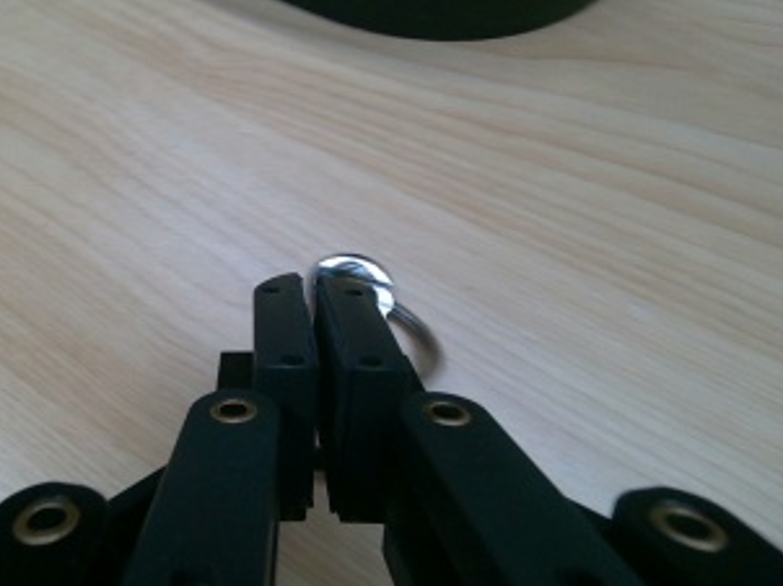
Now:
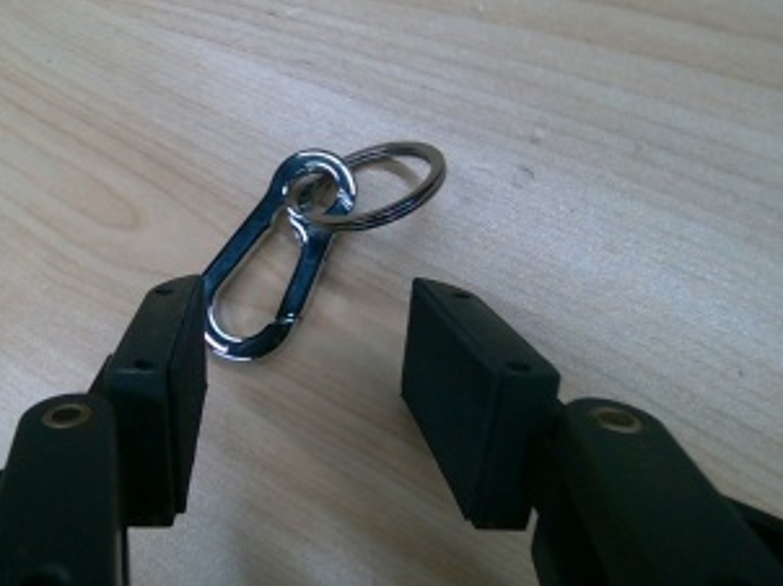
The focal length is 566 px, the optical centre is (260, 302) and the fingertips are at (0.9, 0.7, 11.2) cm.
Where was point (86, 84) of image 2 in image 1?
[212, 172]
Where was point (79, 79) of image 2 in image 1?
[205, 166]
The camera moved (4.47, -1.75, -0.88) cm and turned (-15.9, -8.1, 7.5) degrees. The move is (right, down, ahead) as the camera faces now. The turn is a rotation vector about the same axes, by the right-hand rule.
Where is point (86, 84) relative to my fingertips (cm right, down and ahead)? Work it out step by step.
Same point in image 1: (212, 172)
Lens distortion: small
With the camera's turn undone = (212, 172) rotated by (15.9, 8.1, -7.5) degrees = (262, -5)
Parallax in x = 262 - 86 = 176 px
Pixels from centre = 262 - 260 = 2 px
Depth = (focal length * move right - pixels from centre * move ahead) / parallax = (566 * 4.47 - 2 * (-0.88)) / 176 = (2530.02 - (-1.76)) / 176 = 2531.78 / 176 = 14.4 cm
Right of the camera = (x - centre x) * depth / focal length = (86 - 260) * 14.4 / 566 = -4.4 cm
Down from the camera = (y - centre y) * depth / focal length = (84 - 302) * 14.4 / 566 = -5.5 cm
From the fingertips = (right, down, depth) - fingertips = (-4.4, -5.5, 14.4) - (0.9, 0.7, 11.2) = (-5.3, -6.2, 3.2) cm
Would the fingertips close on that exact spot? no
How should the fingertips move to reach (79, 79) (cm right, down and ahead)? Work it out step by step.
Same point in image 1: (205, 166)
Lens distortion: small
With the camera's turn undone = (205, 166) rotated by (15.9, 8.1, -7.5) degrees = (254, -11)
Parallax in x = 254 - 79 = 175 px
Pixels from centre = 254 - 260 = -6 px
Depth = (focal length * move right - pixels from centre * move ahead) / parallax = (566 * 4.47 - (-6) * (-0.88)) / 175 = (2530.02 - 5.28) / 175 = 2524.74 / 175 = 14.4 cm
Right of the camera = (x - centre x) * depth / focal length = (79 - 260) * 14.4 / 566 = -4.6 cm
Down from the camera = (y - centre y) * depth / focal length = (79 - 302) * 14.4 / 566 = -5.7 cm
From the fingertips = (right, down, depth) - fingertips = (-4.6, -5.7, 14.4) - (0.9, 0.7, 11.2) = (-5.5, -6.4, 3.2) cm
Would the fingertips close on that exact spot? no
